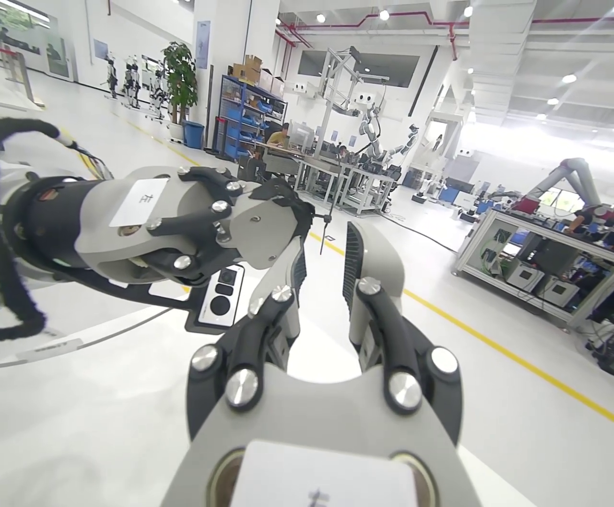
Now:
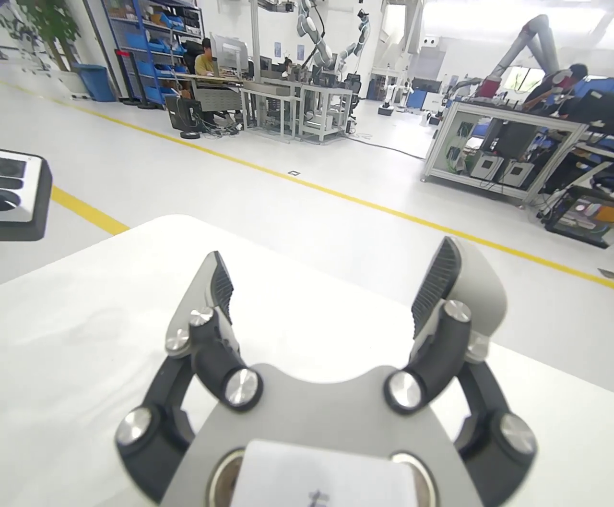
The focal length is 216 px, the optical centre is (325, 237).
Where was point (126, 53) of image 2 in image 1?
[223, 120]
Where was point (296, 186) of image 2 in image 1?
[329, 251]
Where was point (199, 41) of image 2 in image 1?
[280, 123]
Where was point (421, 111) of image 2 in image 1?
[453, 205]
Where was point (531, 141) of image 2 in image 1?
[572, 261]
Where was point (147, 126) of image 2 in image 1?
hidden
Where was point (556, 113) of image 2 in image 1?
[601, 242]
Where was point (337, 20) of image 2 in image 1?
[388, 125]
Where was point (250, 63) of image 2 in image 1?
[314, 144]
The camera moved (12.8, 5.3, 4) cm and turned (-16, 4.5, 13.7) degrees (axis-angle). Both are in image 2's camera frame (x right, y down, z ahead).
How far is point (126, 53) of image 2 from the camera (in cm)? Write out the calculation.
In image 1: (223, 120)
Lens distortion: small
Corrected for the turn = (223, 120) rotated by (16, -4.5, -13.7) degrees = (136, 57)
Parallax in x = 136 - 126 = 10 px
Pixels from centre = 136 - 325 = -189 px
Depth = (focal length * move right - pixels from centre * move ahead) / parallax = (216 * 12.8 - (-189) * 4) / 10 = (2764.8 - (-756)) / 10 = 3520.8 / 10 = 352.1 cm
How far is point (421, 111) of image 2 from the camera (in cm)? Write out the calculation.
In image 1: (453, 205)
Lens distortion: small
Corrected for the turn = (453, 205) rotated by (16, -4.5, -13.7) degrees = (424, 112)
Parallax in x = 424 - 421 = 3 px, too small to triangulate
Depth ≈ 560.3 cm
